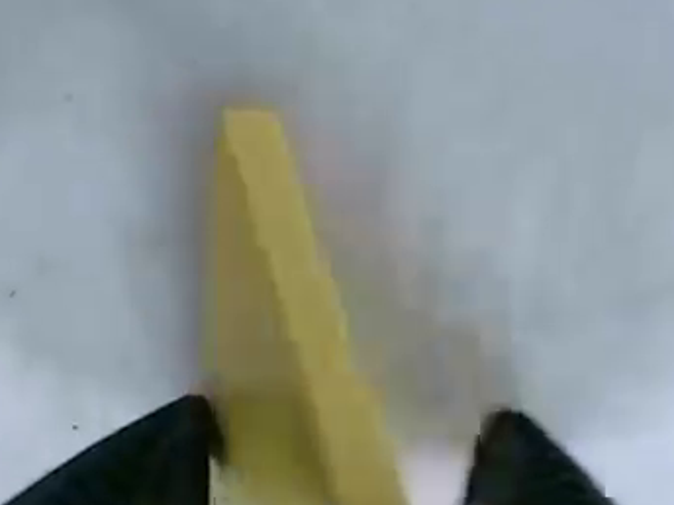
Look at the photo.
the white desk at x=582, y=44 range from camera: 9.0 cm
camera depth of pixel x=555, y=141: 9.5 cm
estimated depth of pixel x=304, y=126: 9.8 cm
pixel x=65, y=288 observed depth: 11.1 cm
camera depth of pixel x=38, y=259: 11.0 cm
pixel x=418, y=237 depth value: 10.2 cm
